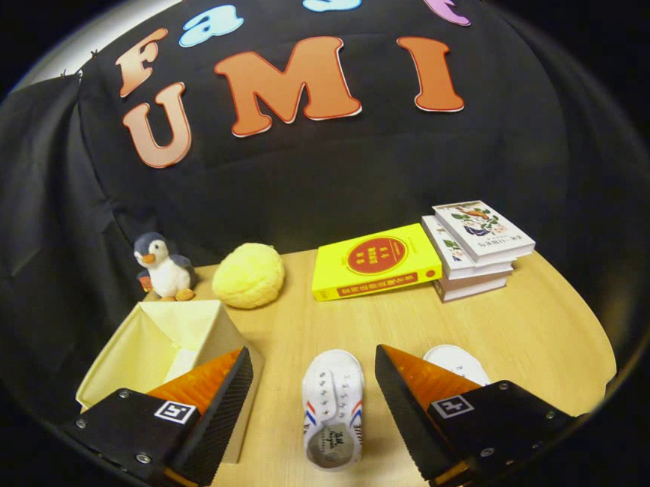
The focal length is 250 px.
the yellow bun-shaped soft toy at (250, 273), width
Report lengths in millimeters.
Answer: 135 millimeters
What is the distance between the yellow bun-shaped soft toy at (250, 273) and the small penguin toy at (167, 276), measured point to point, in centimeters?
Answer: 22.5 centimeters
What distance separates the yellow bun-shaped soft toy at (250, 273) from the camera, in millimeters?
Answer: 465 millimeters
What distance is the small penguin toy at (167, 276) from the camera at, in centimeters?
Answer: 50.8 centimeters
